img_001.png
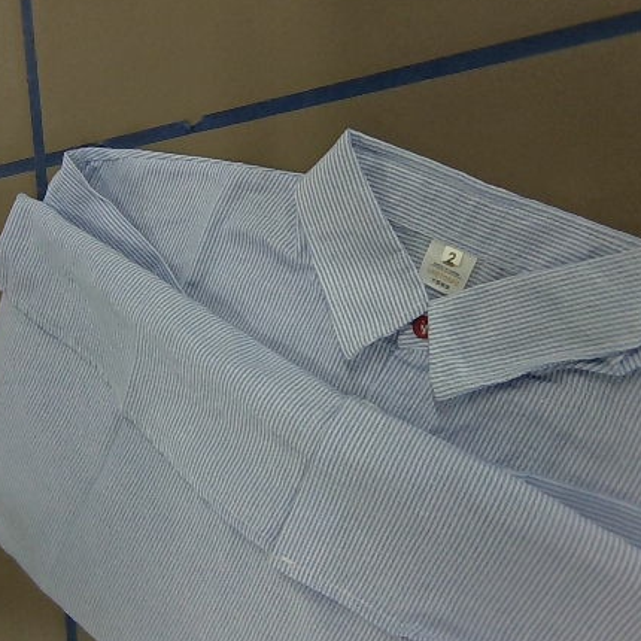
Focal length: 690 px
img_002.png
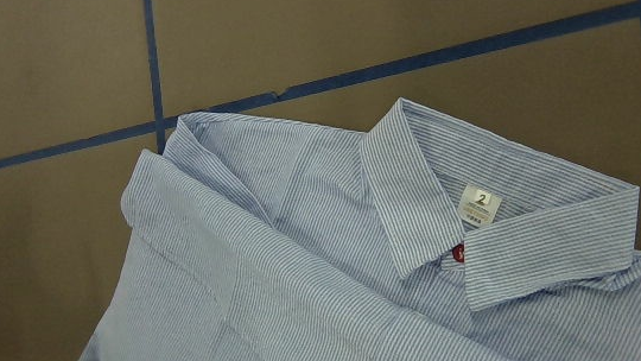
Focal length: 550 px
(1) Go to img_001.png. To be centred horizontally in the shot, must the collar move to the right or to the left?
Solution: Left.
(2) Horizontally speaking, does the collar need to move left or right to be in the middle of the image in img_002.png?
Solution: Left.
